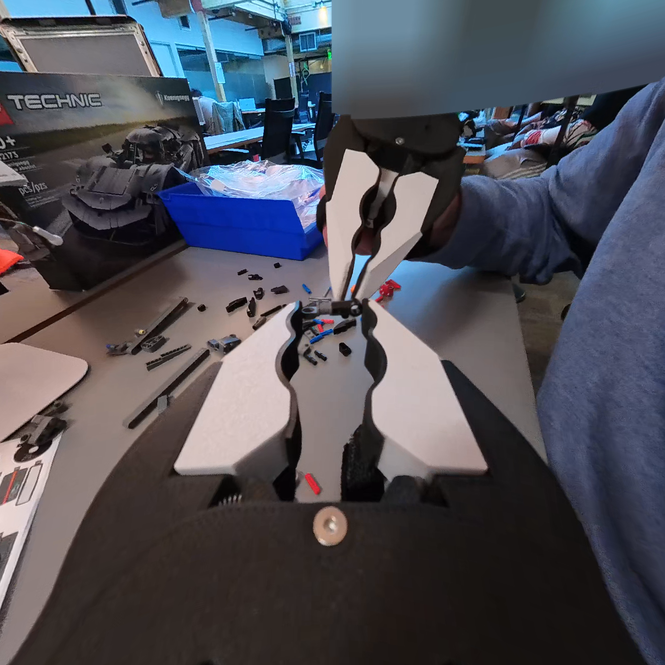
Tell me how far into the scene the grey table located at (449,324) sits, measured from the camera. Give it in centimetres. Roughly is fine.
33 cm
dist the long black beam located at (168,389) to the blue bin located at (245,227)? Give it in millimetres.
309 mm
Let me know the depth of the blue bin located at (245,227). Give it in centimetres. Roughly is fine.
48 cm
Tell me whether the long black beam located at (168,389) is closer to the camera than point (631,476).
no
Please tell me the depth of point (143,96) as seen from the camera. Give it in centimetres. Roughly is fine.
48 cm
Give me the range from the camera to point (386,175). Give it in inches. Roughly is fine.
8 in
